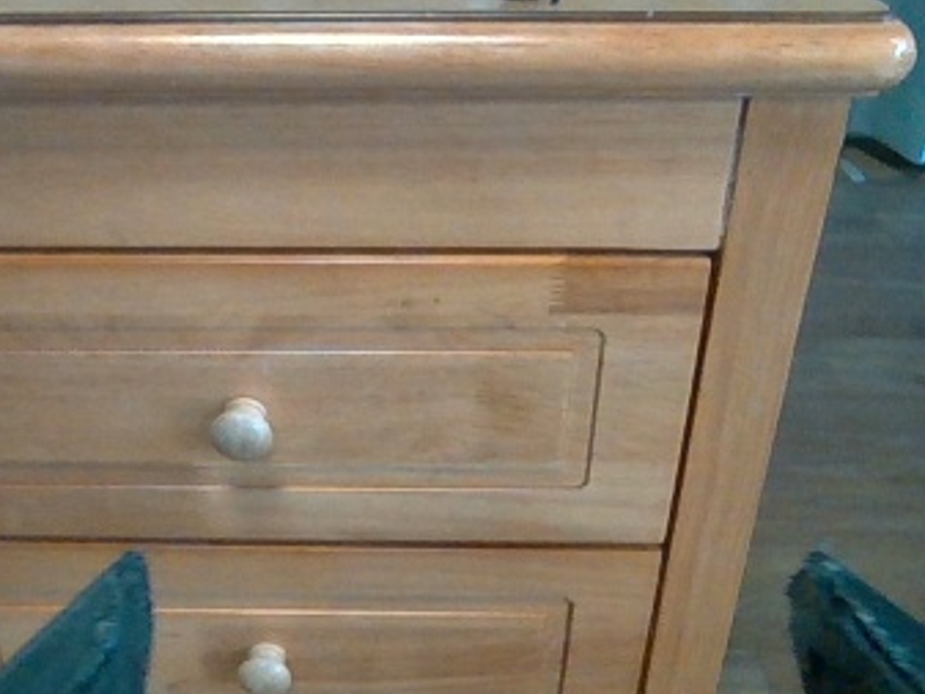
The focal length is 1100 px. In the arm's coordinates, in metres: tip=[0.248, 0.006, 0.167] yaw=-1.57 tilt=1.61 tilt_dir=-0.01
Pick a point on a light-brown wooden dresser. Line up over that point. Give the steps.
Light-brown wooden dresser: pixel (229, 209)
Where the gripper would land: below the picture
Offset right in the picture ≈ -0.062 m
Offset up in the picture ≈ 0.319 m
Picture right, in the arm's axes = (cos(yaw), sin(yaw)) = (cos(-1.57), sin(-1.57)) = (0.001, -1.000)
Picture up, in the arm's axes = (-sin(yaw), cos(yaw)) = (1.000, 0.001)
Move = offset right × picture right + offset up × picture up = -0.062 × (0.001, -1.000) + 0.319 × (1.000, 0.001) = (0.319, 0.062) m
Target = tip + move = (0.248, 0.006) + (0.319, 0.062) = (0.567, 0.068) m
Distance to move = √(0.319² + 0.062²) = 0.325 m
Lined up to begin with (within 0.02 m)? 0.325 ≥ 0.02, so no
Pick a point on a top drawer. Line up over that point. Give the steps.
Top drawer: pixel (240, 390)
Where the gripper would land: below the picture
Offset right in the picture ≈ -0.065 m
Offset up in the picture ≈ 0.322 m
Picture right, in the arm's axes = (cos(yaw), sin(yaw)) = (cos(-1.57), sin(-1.57)) = (0.001, -1.000)
Picture up, in the arm's axes = (-sin(yaw), cos(yaw)) = (1.000, 0.001)
Move = offset right × picture right + offset up × picture up = -0.065 × (0.001, -1.000) + 0.322 × (1.000, 0.001) = (0.322, 0.065) m
Target = tip + move = (0.248, 0.006) + (0.322, 0.065) = (0.570, 0.071) m
Distance to move = √(0.322² + 0.065²) = 0.328 m
Lined up to begin with (within 0.02 m)? 0.328 ≥ 0.02, so no
